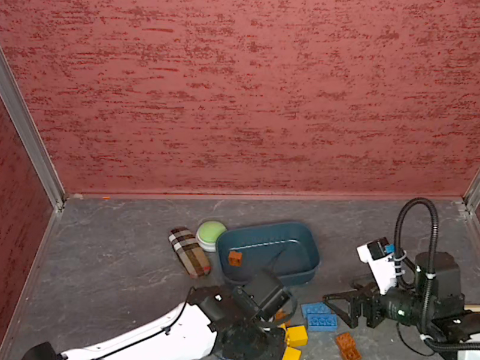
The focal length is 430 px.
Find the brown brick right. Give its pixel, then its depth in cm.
(349, 346), 94.2 cm
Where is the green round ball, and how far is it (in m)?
(206, 235), 1.122 m
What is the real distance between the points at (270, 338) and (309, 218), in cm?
54.7
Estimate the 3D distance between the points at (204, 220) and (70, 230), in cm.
36.7
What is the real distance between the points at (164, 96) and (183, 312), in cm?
65.1
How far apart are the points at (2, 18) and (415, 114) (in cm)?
95.3
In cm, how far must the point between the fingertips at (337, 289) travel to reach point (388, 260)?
12.9
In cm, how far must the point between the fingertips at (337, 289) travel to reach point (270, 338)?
18.6
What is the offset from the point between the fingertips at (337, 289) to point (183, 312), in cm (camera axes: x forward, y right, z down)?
-28.2, -25.6, -0.3
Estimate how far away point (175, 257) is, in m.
1.10
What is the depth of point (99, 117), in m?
1.08
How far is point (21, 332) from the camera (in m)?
0.99
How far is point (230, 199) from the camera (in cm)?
126.4
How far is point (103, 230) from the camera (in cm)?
116.8
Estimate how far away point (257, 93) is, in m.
1.02
